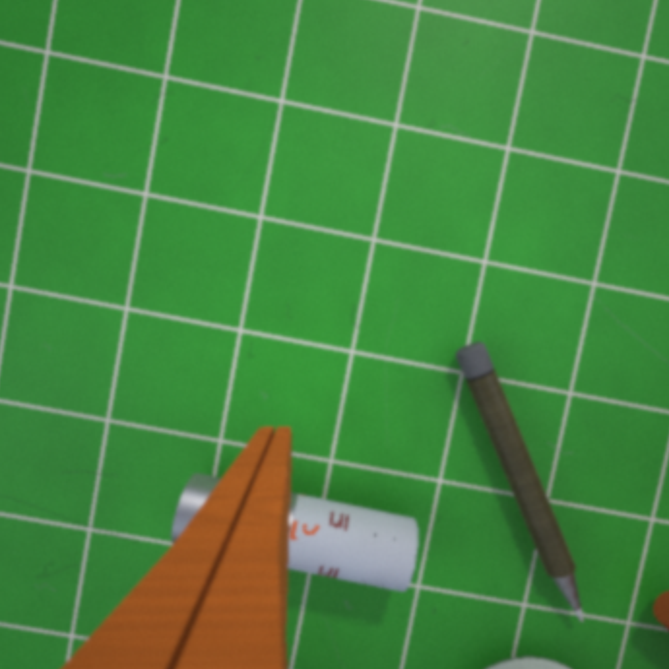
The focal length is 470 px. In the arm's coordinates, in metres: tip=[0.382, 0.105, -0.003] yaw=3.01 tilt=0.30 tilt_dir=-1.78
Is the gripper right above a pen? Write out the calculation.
Pen: at (520, 470)
Going straight down, the gripper lands at: (293, 404)
Offset right in the picture ~ 0.070 m
Offset up in the picture ~ -0.020 m
Picture right, in the arm's axes = (cos(yaw), sin(yaw)) = (cos(3.01), sin(3.01)) = (-0.991, 0.131)
Picture up, in the arm's axes = (-sin(yaw), cos(yaw)) = (-0.131, -0.991)
Move = offset right * picture right + offset up * picture up = 0.070 * (-0.991, 0.131) + (-0.020) * (-0.131, -0.991) = (-0.067, 0.029) m
Target = tip + move = (0.382, 0.105) + (-0.067, 0.029) = (0.315, 0.134) m
Length of the move = sqrt((-0.067)**2 + 0.029**2) = 0.073 m
Lined up (within 0.02 m)? 0.073 >= 0.02, so no
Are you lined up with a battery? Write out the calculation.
Battery: at (330, 538)
Going straight down, the gripper lands at: (293, 404)
Offset right in the picture ~ 0.012 m
Offset up in the picture ~ -0.035 m
Picture right, in the arm's axes = (cos(yaw), sin(yaw)) = (cos(3.01), sin(3.01)) = (-0.991, 0.131)
Picture up, in the arm's axes = (-sin(yaw), cos(yaw)) = (-0.131, -0.991)
Move = offset right * picture right + offset up * picture up = 0.012 * (-0.991, 0.131) + (-0.035) * (-0.131, -0.991) = (-0.007, 0.036) m
Target = tip + move = (0.382, 0.105) + (-0.007, 0.036) = (0.375, 0.141) m
Length of the move = sqrt((-0.007)**2 + 0.036**2) = 0.037 m
Lined up (within 0.02 m)? 0.037 >= 0.02, so no
